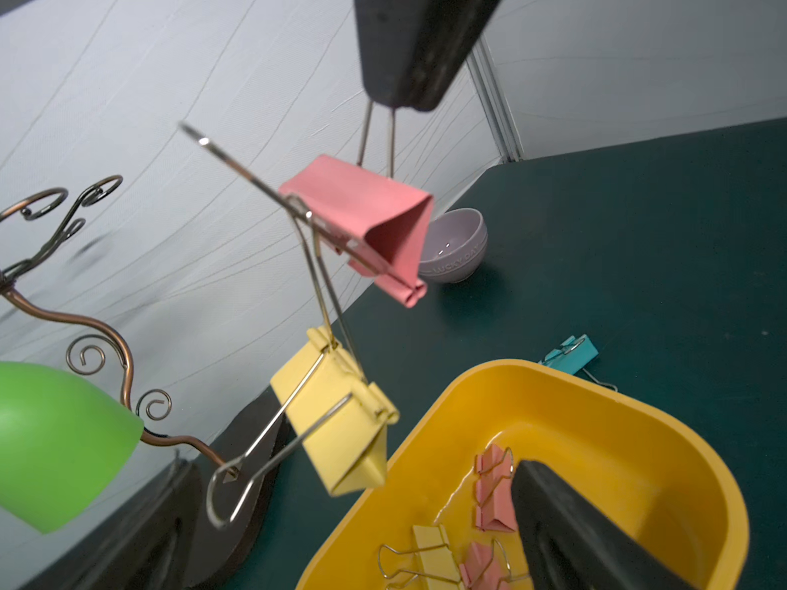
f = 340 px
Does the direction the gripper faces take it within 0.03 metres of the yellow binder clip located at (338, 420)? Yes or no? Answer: yes
